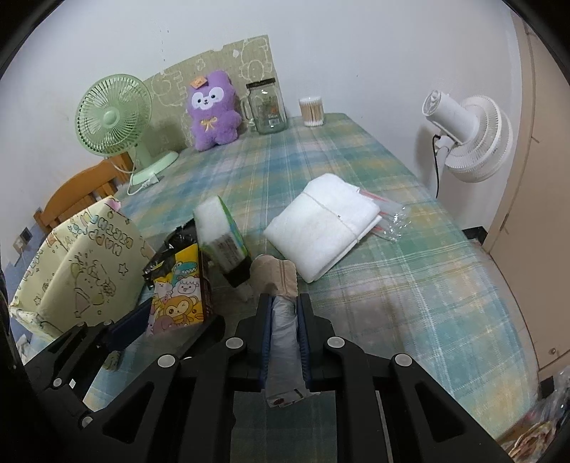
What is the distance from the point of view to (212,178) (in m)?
0.364

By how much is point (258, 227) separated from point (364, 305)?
0.138 m

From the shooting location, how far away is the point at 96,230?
0.487ft

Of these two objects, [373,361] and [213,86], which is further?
[213,86]

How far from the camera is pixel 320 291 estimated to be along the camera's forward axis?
0.166 meters

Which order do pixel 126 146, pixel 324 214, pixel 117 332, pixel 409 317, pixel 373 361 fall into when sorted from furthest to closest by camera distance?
pixel 126 146
pixel 324 214
pixel 409 317
pixel 117 332
pixel 373 361

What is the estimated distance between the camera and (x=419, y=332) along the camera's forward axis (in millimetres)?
122

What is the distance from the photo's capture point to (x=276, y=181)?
30.2cm

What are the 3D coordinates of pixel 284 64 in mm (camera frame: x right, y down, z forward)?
(4, -490, 446)

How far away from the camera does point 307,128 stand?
0.467 meters

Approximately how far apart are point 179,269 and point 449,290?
0.693 feet

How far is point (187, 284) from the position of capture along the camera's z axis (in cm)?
14.0

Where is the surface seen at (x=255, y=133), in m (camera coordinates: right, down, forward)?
(-0.074, -0.298, 0.527)

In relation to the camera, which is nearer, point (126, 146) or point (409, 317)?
point (409, 317)

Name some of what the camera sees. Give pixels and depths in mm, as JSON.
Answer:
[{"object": "table", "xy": [409, 285], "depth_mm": 150}, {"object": "sponge pack", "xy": [222, 232], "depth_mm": 129}, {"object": "tissue pack", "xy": [177, 295], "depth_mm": 134}]

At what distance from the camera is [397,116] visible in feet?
1.762

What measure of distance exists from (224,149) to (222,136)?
2.23 inches

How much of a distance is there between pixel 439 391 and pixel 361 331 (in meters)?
0.093
